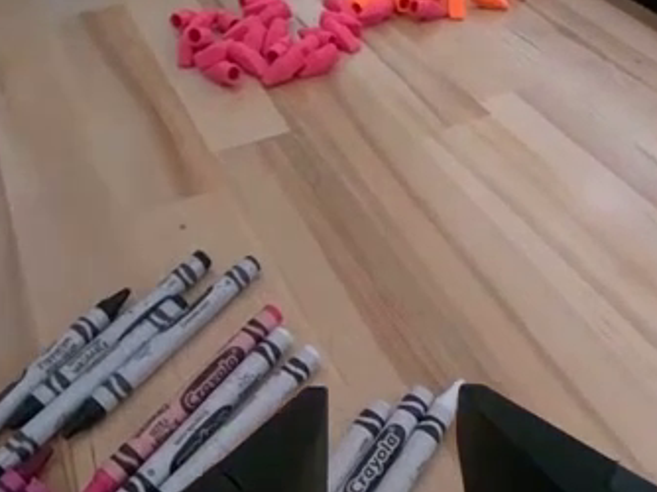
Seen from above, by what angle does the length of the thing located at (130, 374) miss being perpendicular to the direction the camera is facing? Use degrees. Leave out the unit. 57
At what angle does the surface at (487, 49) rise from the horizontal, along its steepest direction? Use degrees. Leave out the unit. 0
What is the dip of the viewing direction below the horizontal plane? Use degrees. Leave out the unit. 45
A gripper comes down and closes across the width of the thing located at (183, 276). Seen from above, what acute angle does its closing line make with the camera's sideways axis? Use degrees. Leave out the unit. 36
